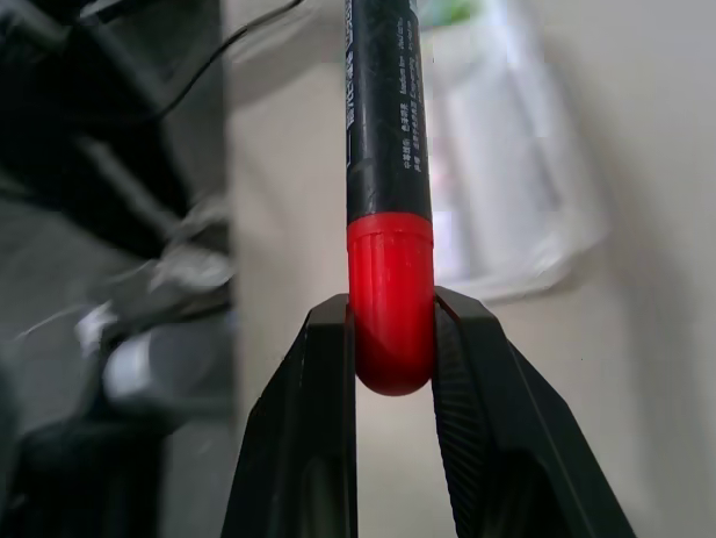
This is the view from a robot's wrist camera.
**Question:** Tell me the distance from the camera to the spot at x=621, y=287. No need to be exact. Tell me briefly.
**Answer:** About 20 cm from the camera.

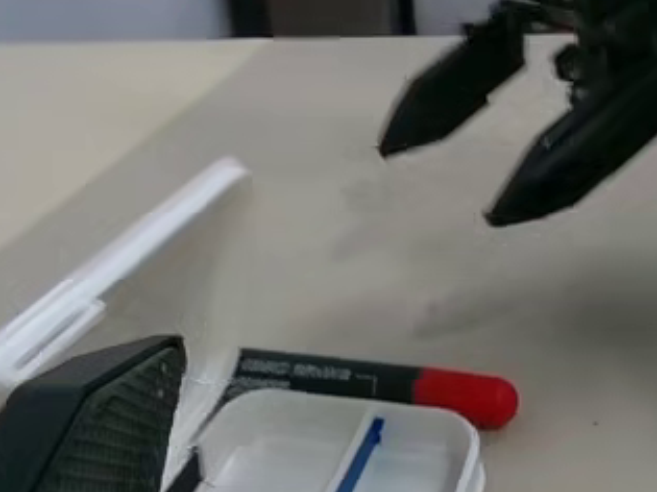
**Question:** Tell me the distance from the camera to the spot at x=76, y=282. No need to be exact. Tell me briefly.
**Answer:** About 23 cm from the camera.

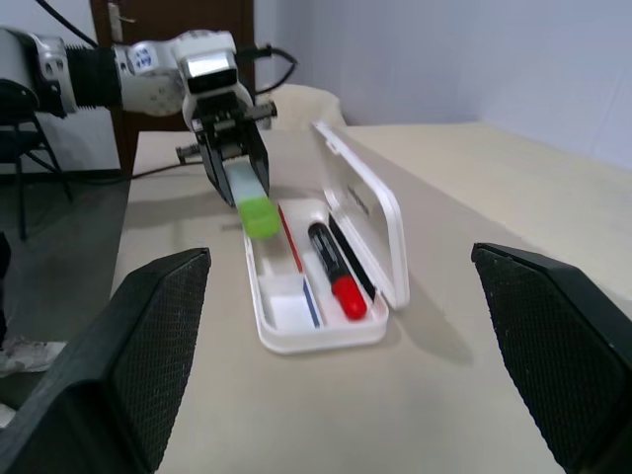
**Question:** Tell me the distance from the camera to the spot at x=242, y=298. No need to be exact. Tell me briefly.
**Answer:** About 29 cm from the camera.

